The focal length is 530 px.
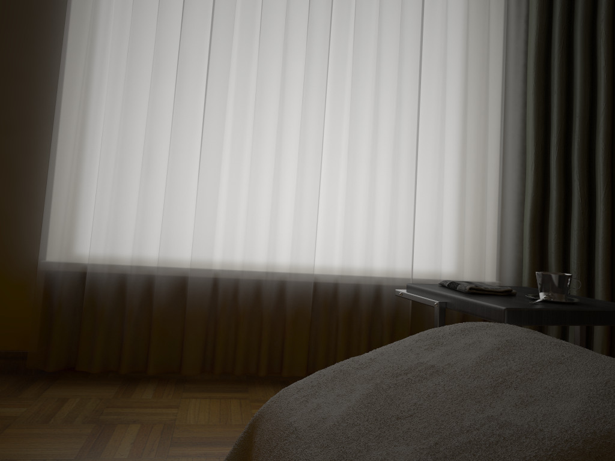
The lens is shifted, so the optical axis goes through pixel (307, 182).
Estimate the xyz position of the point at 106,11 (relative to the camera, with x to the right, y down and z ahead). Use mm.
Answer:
(-878, -751, 2318)

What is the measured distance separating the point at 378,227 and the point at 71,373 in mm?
1494

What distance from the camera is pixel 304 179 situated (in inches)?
93.7

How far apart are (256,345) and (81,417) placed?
76cm

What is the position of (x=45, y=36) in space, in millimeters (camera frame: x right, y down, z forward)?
(-1158, -649, 2348)

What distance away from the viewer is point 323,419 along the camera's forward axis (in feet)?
2.79

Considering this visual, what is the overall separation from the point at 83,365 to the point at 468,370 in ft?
6.04

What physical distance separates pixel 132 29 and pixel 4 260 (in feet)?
3.71

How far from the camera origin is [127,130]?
7.49ft

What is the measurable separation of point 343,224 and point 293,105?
59cm

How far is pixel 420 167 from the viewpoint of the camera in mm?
2512

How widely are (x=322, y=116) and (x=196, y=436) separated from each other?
4.58ft

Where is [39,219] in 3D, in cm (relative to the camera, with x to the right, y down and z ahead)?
(-116, 16, 229)

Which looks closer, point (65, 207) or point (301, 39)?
point (65, 207)

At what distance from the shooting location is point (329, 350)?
2.38 metres

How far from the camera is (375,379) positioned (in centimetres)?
94

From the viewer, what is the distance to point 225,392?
84.7 inches

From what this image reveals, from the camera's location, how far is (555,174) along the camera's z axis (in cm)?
239

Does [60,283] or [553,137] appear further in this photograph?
[553,137]

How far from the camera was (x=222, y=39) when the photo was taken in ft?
7.76

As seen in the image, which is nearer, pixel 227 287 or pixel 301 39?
pixel 227 287
